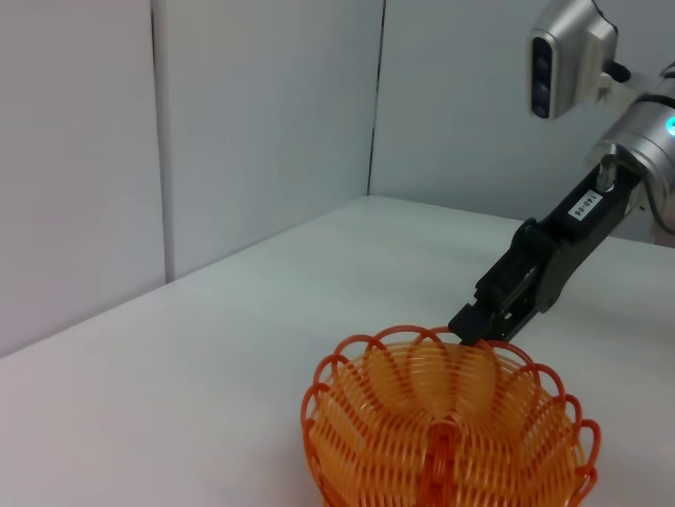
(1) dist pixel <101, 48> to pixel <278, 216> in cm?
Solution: 29
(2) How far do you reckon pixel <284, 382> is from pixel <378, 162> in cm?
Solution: 51
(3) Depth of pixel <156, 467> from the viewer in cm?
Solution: 33
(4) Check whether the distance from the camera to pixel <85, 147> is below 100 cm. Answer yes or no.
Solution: Yes.
